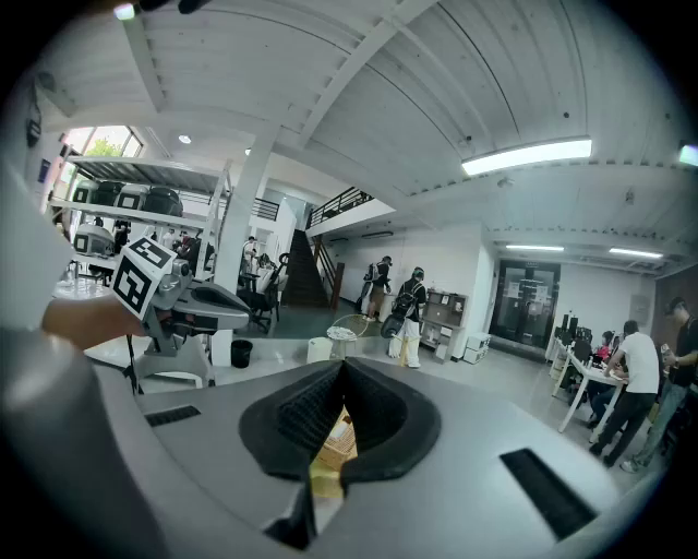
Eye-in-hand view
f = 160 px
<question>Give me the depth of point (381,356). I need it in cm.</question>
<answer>~269.5 centimeters</answer>
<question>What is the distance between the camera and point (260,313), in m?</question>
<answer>~2.392 meters</answer>
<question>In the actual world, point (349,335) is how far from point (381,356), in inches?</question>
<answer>~38.8 inches</answer>
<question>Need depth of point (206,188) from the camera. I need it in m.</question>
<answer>~1.209 meters</answer>
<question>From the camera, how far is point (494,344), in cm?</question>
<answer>~356.2 centimeters</answer>
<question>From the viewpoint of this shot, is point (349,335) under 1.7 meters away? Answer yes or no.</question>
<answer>No</answer>
